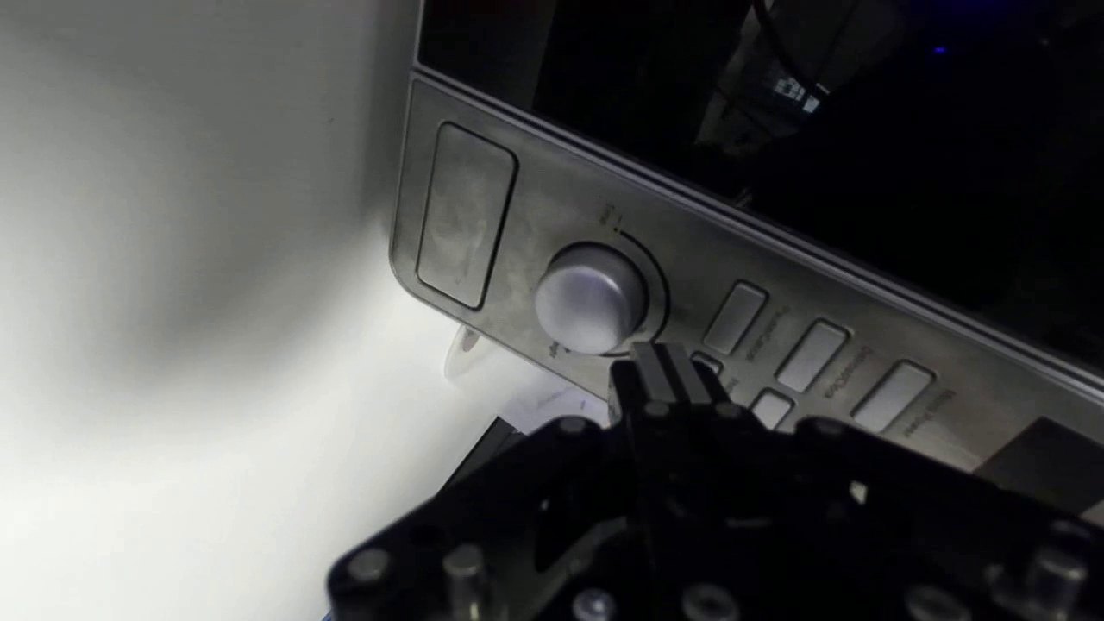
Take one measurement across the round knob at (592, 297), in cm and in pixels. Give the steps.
Actual size ≈ 3.4 cm
Endpoints: (554, 340), (626, 260)
Size in pixels = sqrt((626 - 554)^2 + (340 - 260)^2) = 108 px
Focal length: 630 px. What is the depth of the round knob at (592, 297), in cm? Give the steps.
Depth = focal length * actual size / size in pixels = 630 * 3.4 / 108 = 19.8 cm
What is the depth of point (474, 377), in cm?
46.8
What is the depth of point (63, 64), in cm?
12.0
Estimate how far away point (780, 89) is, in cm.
14.7
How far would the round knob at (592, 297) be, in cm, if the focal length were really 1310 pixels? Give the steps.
Depth = focal length * actual size / size in pixels = 1310 * 3.4 / 108 = 41.2 cm
